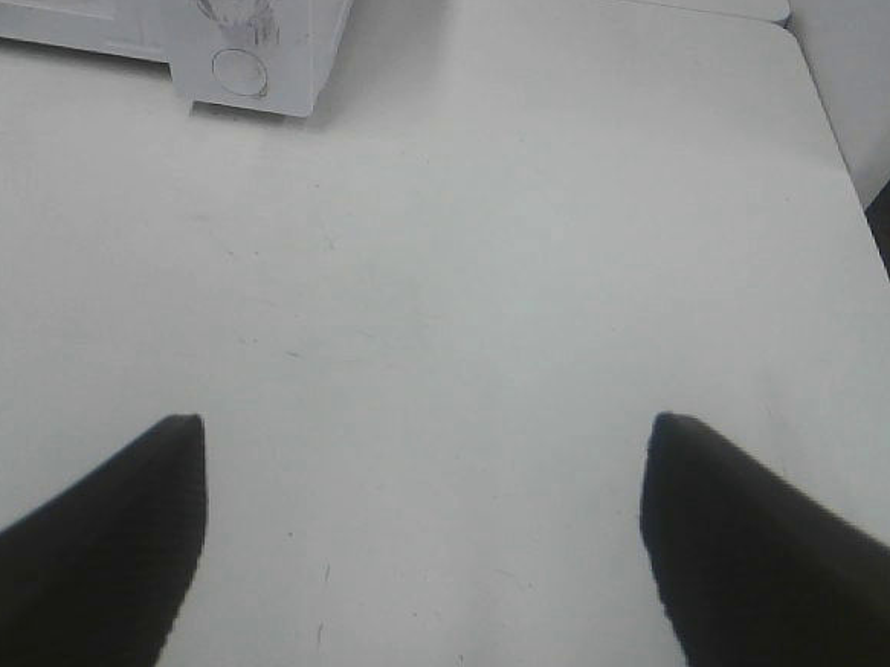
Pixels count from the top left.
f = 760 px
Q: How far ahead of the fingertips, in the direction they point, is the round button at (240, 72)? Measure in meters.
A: about 0.408m
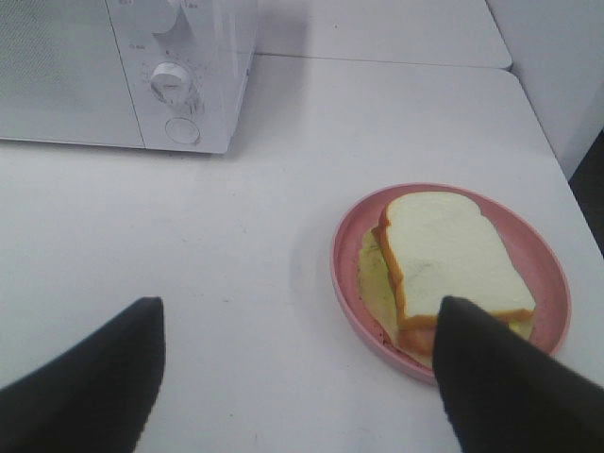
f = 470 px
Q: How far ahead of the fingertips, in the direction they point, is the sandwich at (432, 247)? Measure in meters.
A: about 0.261m
